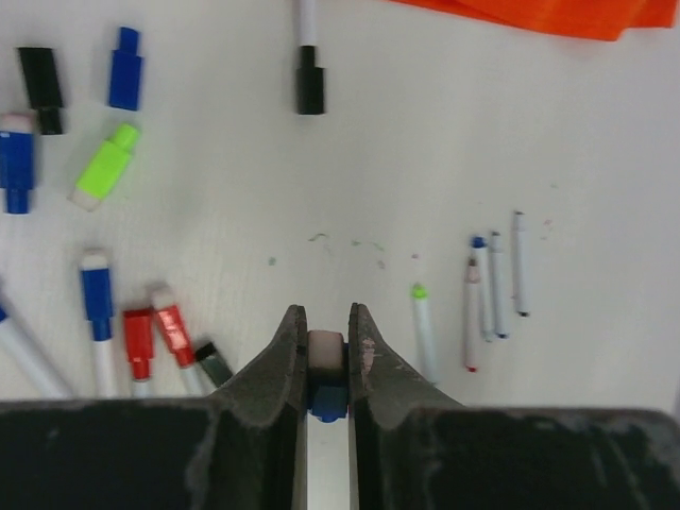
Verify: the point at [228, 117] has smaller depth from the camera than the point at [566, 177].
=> Yep
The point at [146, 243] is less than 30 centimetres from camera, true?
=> Yep
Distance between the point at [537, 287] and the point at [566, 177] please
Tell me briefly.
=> About 8.9 centimetres, straight-line.
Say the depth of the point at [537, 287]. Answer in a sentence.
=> I'd say 37.1 centimetres.
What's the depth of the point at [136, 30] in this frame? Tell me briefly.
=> 20.1 centimetres, roughly.
